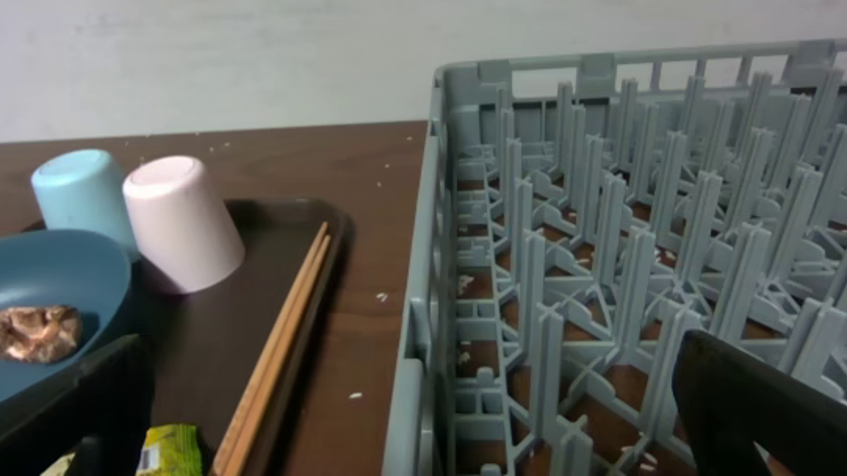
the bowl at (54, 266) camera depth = 36.8 cm
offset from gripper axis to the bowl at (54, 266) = 26.7 cm to the left; 13.1 cm down
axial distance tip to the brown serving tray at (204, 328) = 20.0 cm
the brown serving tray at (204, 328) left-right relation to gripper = left
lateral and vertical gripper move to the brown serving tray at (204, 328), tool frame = 14.5 cm to the left; 15.4 cm down
